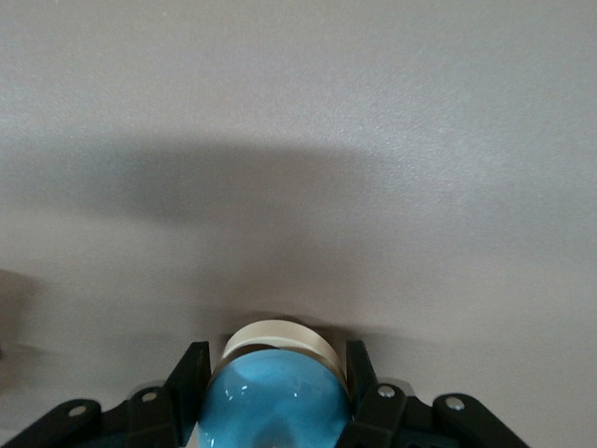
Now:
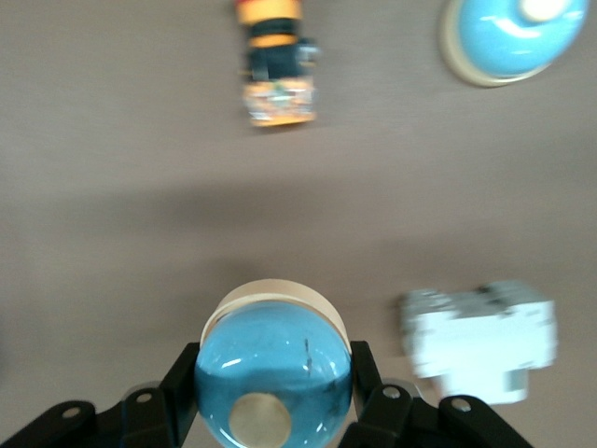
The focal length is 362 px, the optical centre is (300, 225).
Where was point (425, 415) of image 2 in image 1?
on the gripper
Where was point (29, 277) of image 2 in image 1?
out of view
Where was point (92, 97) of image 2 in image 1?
out of view
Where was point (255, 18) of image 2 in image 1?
out of view
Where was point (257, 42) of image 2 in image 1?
out of view
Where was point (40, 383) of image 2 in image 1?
out of view
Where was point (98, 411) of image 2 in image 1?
on the gripper
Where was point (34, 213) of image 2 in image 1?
out of view
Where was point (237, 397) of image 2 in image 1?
moved
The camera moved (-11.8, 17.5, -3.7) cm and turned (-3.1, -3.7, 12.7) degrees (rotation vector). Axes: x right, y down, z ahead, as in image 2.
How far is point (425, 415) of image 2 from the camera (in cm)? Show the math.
Match in image 1: it moves with the camera, so can't triangulate
Estimated depth ≈ 10.7 cm
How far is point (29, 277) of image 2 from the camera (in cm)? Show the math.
Match in image 1: out of view, so can't triangulate
Estimated depth ≈ 25.3 cm
